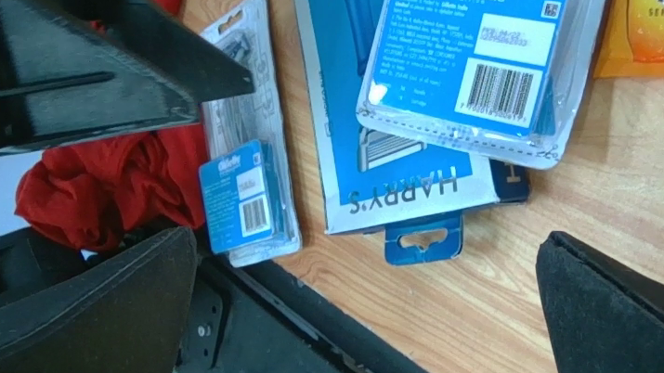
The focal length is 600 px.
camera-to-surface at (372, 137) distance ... 33 cm
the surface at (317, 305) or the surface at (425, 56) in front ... the surface at (425, 56)
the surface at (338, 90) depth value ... 35 cm
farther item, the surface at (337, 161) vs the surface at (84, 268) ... the surface at (84, 268)
